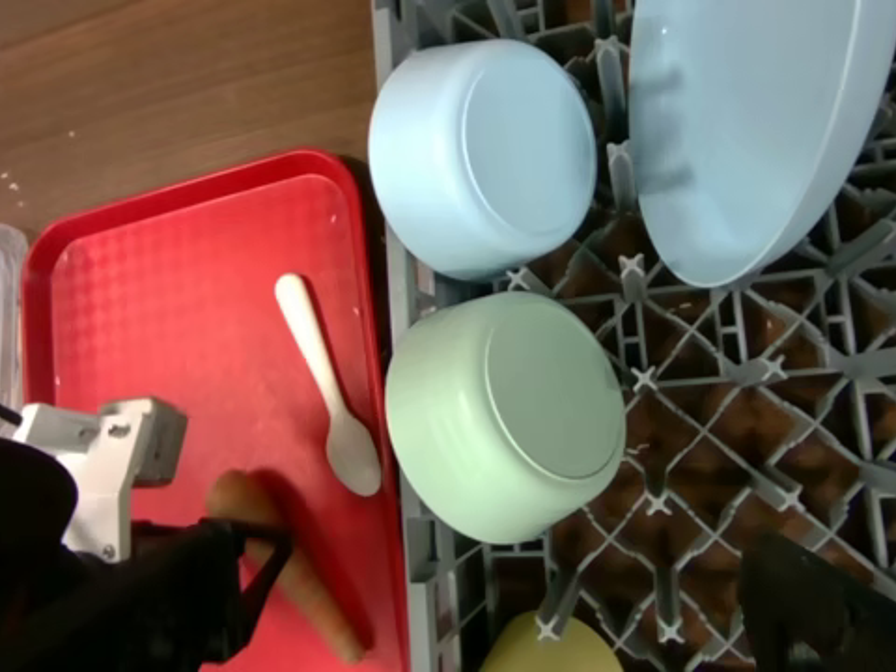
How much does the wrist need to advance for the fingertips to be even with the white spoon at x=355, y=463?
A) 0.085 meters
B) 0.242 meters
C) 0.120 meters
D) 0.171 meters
B
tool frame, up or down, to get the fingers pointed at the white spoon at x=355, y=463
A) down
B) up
A
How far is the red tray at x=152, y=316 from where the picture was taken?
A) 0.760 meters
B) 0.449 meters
B
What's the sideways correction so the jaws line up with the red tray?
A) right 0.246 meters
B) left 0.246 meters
B
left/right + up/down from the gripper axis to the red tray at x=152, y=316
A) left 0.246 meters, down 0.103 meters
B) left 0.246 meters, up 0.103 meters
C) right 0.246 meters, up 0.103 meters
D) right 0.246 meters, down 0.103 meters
A
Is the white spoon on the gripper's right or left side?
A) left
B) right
A
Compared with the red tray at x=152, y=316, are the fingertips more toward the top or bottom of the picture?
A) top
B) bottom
B
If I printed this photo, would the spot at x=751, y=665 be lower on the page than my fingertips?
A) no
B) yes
B
